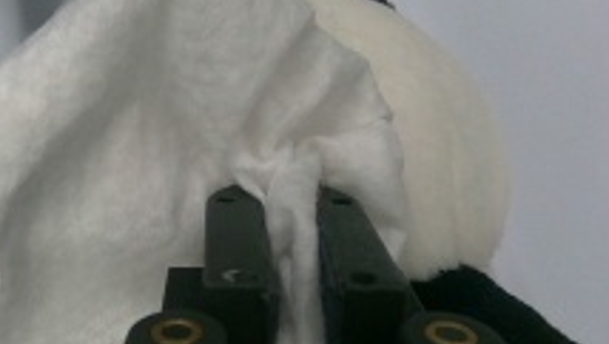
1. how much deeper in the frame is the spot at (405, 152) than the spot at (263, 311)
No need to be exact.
About 2 inches.
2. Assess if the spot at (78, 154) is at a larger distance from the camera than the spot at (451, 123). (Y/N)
N.
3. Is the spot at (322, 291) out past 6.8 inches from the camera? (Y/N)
N.
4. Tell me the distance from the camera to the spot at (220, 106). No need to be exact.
About 4 inches.
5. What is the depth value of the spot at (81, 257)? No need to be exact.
About 4 inches.
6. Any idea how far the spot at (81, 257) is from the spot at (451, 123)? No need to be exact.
About 3 inches.
